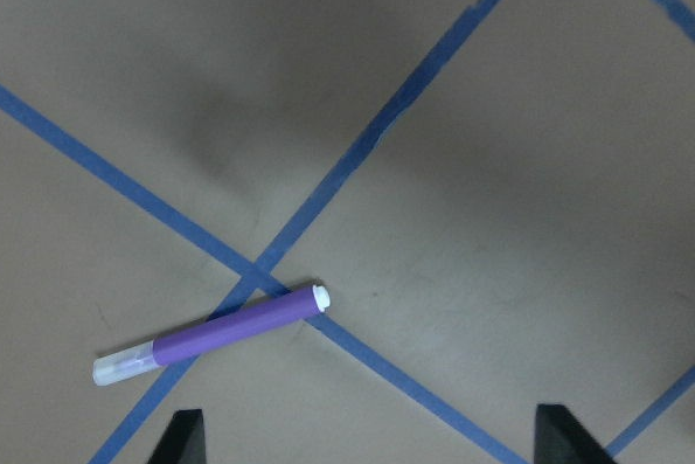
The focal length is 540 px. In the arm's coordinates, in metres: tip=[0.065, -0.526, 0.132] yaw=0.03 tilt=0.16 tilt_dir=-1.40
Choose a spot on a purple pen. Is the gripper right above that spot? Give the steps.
Purple pen: at (306, 303)
Where the gripper would land: (341, 268)
Gap right in the picture ≈ -0.019 m
Gap up in the picture ≈ -0.015 m
Picture right, in the arm's axes = (cos(yaw), sin(yaw)) = (cos(0.03), sin(0.03)) = (1.000, 0.030)
Picture up, in the arm's axes = (-sin(yaw), cos(yaw)) = (-0.030, 1.000)
Move = gap right × picture right + gap up × picture up = -0.019 × (1.000, 0.030) + (-0.015) × (-0.030, 1.000) = (-0.019, -0.016) m
New position = tip + move = (0.065, -0.526) + (-0.019, -0.016) = (0.046, -0.542) m
Length of the move = √((-0.019)² + (-0.016)²) = 0.025 m
Lined up (within 0.02 m)? 0.025 ≥ 0.02, so no
